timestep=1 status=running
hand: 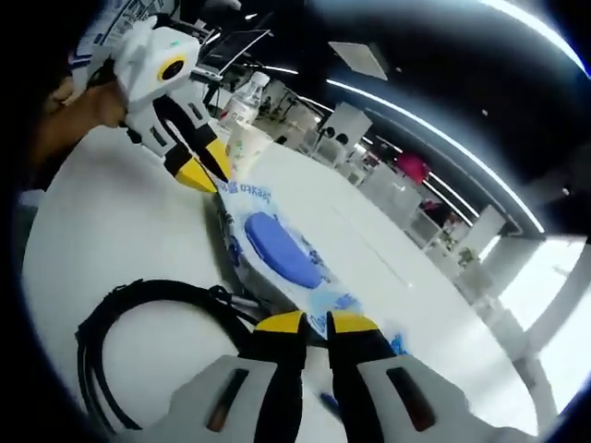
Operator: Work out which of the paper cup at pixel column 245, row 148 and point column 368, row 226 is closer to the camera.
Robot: the paper cup at pixel column 245, row 148
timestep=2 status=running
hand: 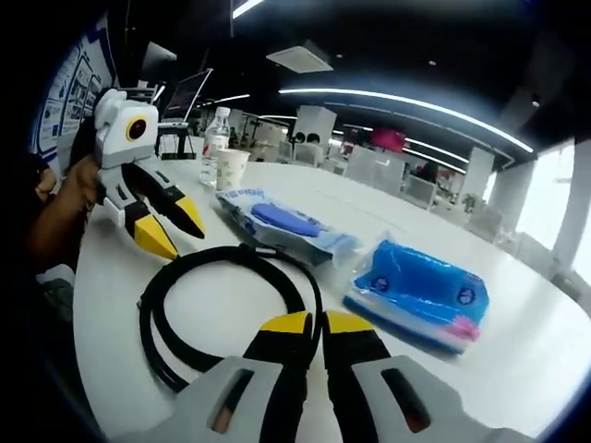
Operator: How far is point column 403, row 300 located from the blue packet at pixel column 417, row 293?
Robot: 1.6 centimetres
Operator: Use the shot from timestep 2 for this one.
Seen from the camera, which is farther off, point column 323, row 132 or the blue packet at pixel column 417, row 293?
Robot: point column 323, row 132
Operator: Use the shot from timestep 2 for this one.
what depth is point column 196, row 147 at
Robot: 179.8 centimetres
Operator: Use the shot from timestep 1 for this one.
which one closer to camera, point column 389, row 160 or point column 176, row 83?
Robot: point column 176, row 83
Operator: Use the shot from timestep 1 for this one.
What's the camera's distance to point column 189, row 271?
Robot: 13.5 centimetres
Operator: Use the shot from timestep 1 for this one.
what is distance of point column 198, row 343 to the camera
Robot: 9.6 centimetres
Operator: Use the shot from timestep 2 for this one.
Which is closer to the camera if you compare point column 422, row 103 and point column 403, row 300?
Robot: point column 403, row 300
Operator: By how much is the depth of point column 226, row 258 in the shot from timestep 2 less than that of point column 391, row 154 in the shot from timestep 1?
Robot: 314.0 centimetres
